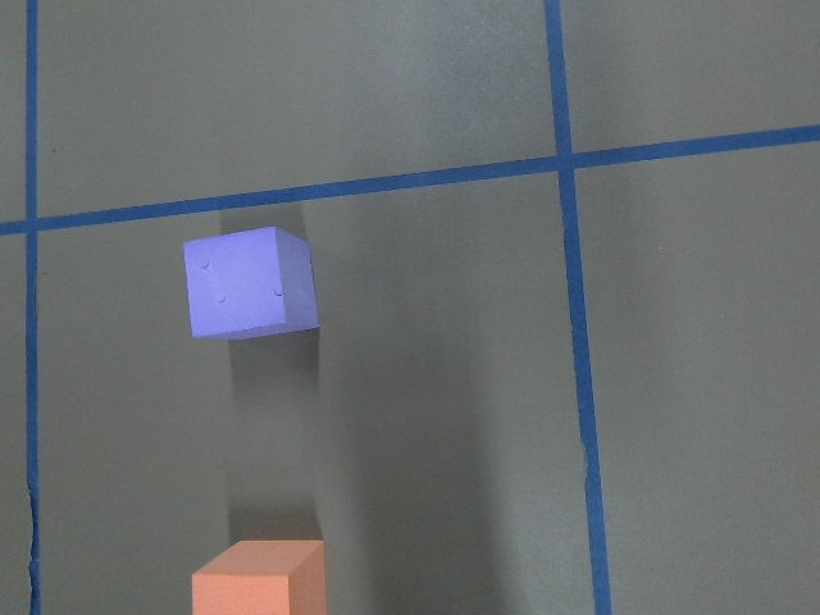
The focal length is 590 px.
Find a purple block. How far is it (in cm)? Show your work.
Pixel: (249, 276)
Endpoints: (188, 292), (312, 275)
Apparent size = √((312 - 188)² + (292 - 275)²) = 125 px
Actual size ≈ 8.0 cm
Depth = focal length × actual size / apparent size = 590 × 8.0 / 125 = 37.8 cm
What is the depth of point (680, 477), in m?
0.37
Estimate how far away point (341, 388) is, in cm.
40.6
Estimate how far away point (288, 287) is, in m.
0.36
